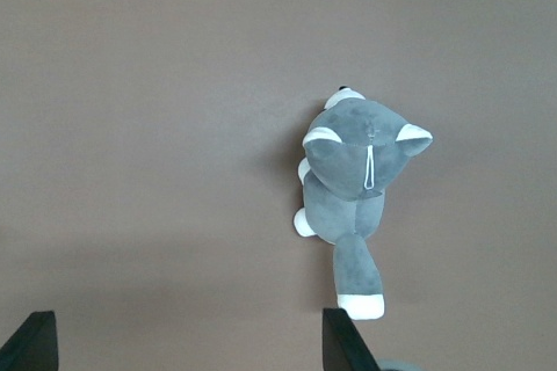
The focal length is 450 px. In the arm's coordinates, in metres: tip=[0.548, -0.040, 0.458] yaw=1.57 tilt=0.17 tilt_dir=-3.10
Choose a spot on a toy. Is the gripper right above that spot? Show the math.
Toy: pixel (360, 144)
Going straight down, the gripper lands at: (212, 212)
Offset right in the image ≈ 0.161 m
Offset up in the image ≈ 0.082 m
Image right, in the arm's axes = (cos(yaw), sin(yaw)) = (cos(1.57), sin(1.57)) = (0.001, 1.000)
Image up, in the arm's axes = (-sin(yaw), cos(yaw)) = (-1.000, 0.001)
Move = offset right * image right + offset up * image up = 0.161 * (0.001, 1.000) + 0.082 * (-1.000, 0.001) = (-0.082, 0.161) m
Goal = tip + move = (0.548, -0.040) + (-0.082, 0.161) = (0.466, 0.121) m
Distance to move = sqrt((-0.082)^2 + 0.161^2) = 0.181 m
Lined up (within 0.02 m)? 0.181 >= 0.02, so no
